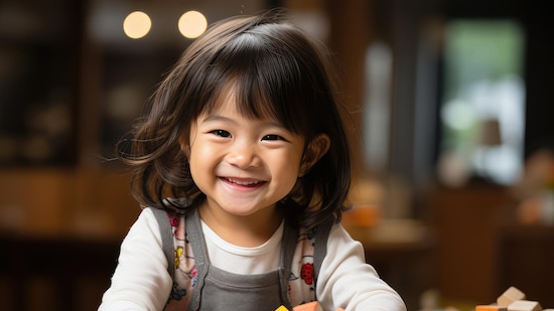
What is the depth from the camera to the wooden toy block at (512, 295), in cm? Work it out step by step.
Edge pixels: (496, 304), (523, 292)
Physical size across the line of sight ~ 2.8 cm
Size in the image = sqrt((523 - 496)**2 + (304 - 292)**2) = 30 px
Focal length ~ 1590 px
Depth = focal length * physical size / size in the image = 1590 * 2.8 / 30 = 148.4 cm
